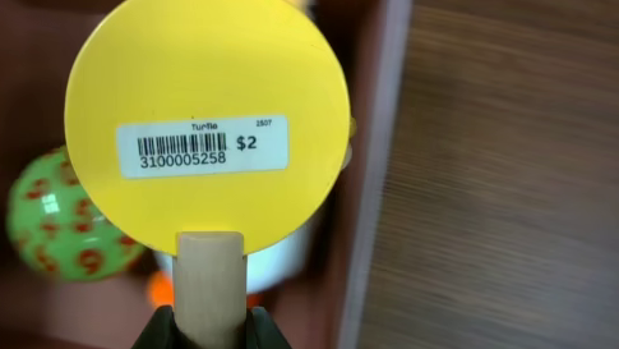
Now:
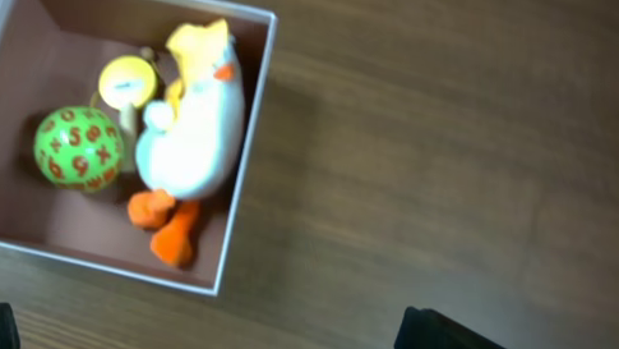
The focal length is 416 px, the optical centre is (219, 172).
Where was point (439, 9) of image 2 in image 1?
out of view
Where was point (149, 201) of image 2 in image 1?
hidden
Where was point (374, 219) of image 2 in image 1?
[561, 282]
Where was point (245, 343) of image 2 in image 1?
out of view
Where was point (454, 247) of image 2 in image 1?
out of view
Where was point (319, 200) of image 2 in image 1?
[463, 254]
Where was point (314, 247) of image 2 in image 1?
[457, 332]
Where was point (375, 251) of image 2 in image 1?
[565, 336]
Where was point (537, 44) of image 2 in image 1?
out of view
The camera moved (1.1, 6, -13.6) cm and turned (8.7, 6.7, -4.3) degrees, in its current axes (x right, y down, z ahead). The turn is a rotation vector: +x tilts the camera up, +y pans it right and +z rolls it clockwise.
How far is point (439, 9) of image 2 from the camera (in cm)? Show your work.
In image 1: out of view, so can't triangulate
Estimated depth ≈ 39.0 cm
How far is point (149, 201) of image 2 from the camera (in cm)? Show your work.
In image 1: hidden, so can't triangulate
Estimated depth ≈ 31.1 cm
